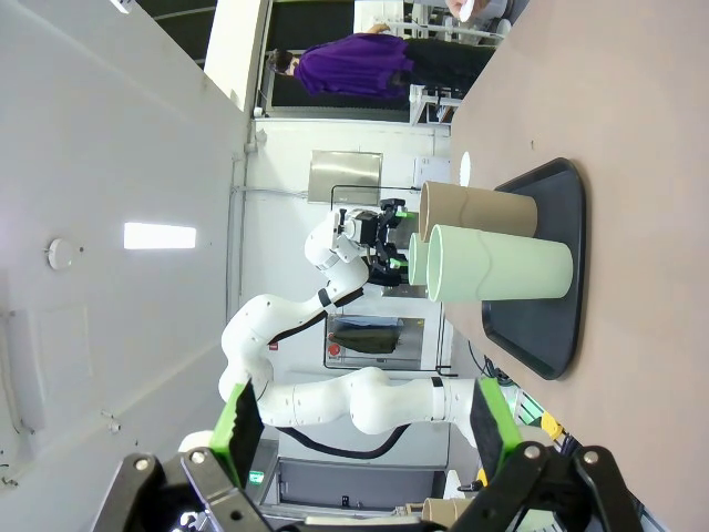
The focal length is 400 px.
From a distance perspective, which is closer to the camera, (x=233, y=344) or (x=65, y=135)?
(x=233, y=344)

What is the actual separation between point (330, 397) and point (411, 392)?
19.5 cm

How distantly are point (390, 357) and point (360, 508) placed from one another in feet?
6.371

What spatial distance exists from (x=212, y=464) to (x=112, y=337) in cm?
259.8

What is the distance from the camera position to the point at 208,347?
3.720 meters

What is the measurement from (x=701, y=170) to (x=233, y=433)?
32.1 centimetres

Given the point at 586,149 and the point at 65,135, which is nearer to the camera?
the point at 586,149

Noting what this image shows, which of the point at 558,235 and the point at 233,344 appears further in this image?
the point at 233,344

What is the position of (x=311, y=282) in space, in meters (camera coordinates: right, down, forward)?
(-0.541, 0.056, 4.380)

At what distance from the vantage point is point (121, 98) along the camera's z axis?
2056mm

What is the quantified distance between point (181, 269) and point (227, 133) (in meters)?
1.705

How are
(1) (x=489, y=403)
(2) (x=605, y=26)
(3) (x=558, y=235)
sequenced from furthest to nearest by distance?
1. (3) (x=558, y=235)
2. (2) (x=605, y=26)
3. (1) (x=489, y=403)

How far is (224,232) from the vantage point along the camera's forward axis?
161.30 inches

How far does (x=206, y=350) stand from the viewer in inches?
143.76

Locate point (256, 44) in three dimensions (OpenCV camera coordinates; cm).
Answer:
(-126.1, -279.3, 417.3)

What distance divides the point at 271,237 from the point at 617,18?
172.14 inches

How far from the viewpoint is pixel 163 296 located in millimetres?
2849

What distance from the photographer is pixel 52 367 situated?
5.203 ft

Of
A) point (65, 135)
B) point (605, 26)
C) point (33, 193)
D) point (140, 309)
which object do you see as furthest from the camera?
point (140, 309)

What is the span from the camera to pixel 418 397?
924 mm

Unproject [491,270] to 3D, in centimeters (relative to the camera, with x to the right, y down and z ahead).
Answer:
(13.5, -0.6, 40.3)

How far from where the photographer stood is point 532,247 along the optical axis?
41.6cm

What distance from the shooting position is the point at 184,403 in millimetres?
3137
